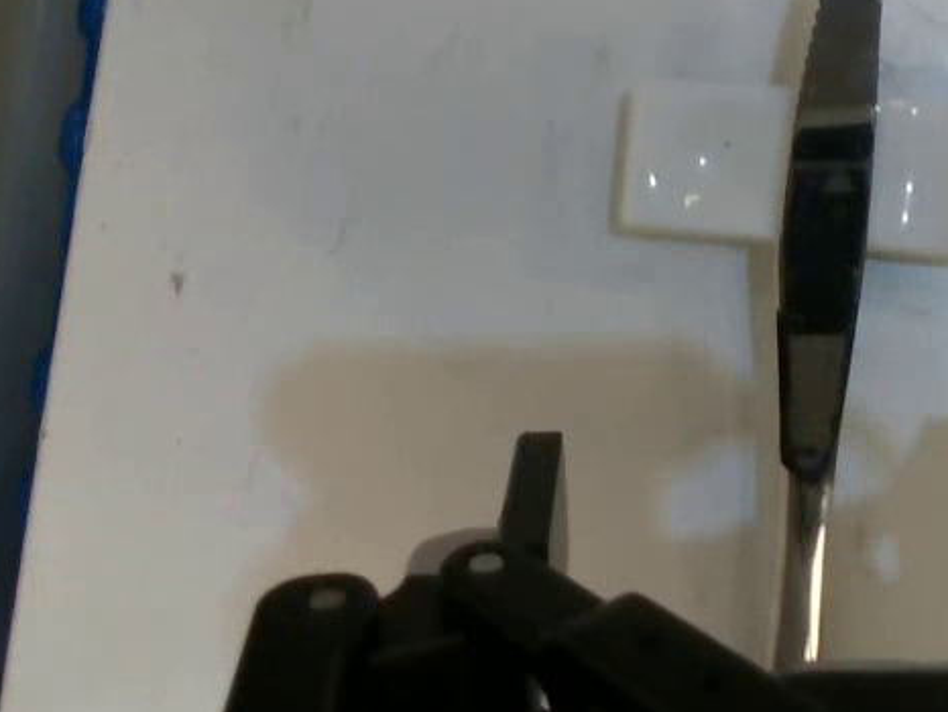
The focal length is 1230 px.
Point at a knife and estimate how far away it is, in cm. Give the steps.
Position in the image: (831, 169)
Opposite edges: (780, 263), (861, 270)
Span in the image = sqrt((861 - 780)^2 + (270 - 263)^2) = 81 px
True span ≈ 1.6 cm
Distance = focal length * true span / span in the image = 1230 * 1.6 / 81 = 24.3 cm
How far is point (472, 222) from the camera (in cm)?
26.9
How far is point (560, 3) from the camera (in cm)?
26.8
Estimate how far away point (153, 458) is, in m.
0.28
